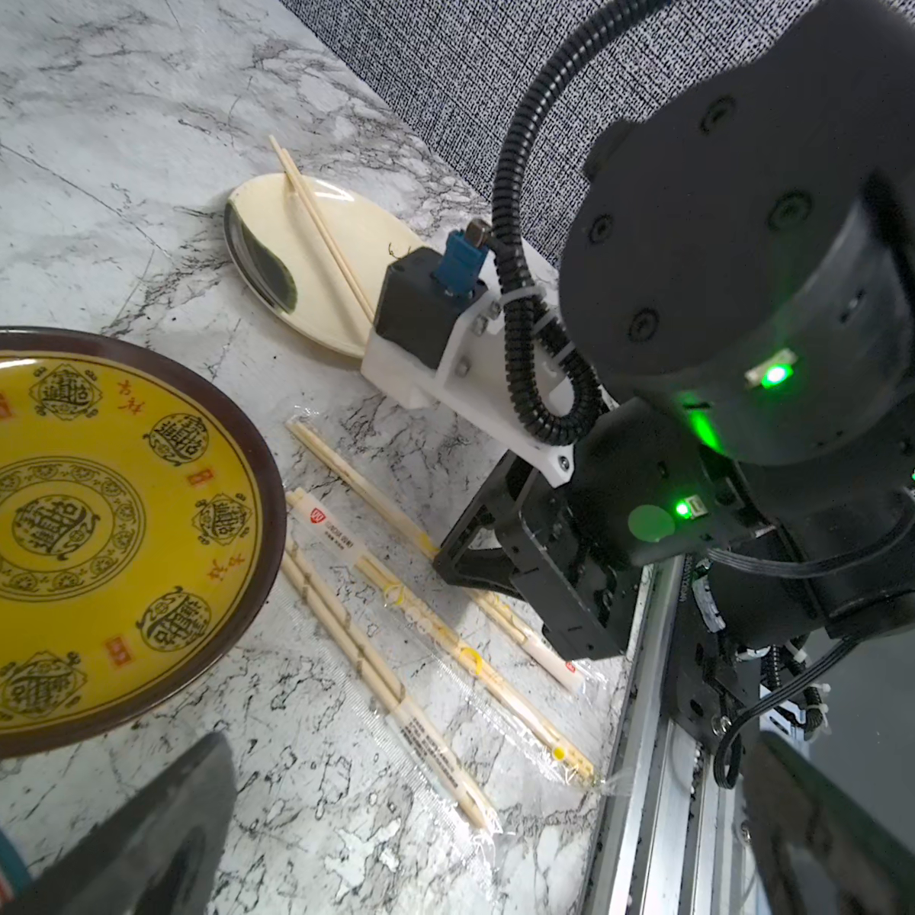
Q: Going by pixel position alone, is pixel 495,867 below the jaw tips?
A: Yes
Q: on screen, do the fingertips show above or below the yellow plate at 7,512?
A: Below
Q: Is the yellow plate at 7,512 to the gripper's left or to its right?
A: Left
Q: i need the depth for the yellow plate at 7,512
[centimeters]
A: ~17.5 centimetres
